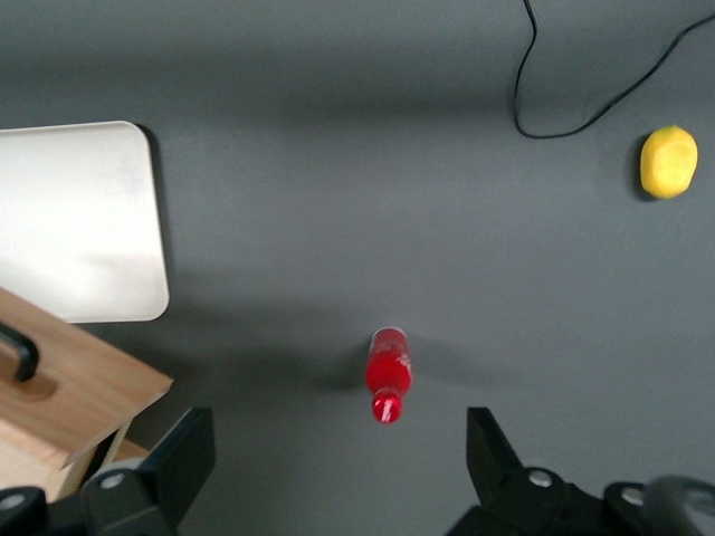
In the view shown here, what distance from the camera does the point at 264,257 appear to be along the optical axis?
22.83 inches

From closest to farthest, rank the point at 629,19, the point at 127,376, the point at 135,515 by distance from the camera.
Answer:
the point at 135,515 < the point at 127,376 < the point at 629,19

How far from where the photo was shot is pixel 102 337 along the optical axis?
2.014ft

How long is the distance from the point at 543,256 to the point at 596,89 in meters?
0.212

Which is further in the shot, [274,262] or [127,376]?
[274,262]

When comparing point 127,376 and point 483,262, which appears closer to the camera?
point 127,376

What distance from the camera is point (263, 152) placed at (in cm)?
55.8

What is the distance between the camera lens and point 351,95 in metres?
0.540

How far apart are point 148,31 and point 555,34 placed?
507mm

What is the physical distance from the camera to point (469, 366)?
0.587 meters

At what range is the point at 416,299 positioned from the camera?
57.7cm

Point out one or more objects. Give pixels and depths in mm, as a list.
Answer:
- handle (21,351): 342 mm

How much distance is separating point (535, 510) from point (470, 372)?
1.718 ft

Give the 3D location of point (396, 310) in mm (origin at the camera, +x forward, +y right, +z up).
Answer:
(581, 45, -57)

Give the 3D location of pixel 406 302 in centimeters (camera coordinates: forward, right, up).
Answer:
(57.8, 5.8, -4.5)

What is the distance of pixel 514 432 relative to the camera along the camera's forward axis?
59.9 centimetres

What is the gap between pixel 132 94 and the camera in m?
0.555

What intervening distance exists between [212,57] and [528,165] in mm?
423
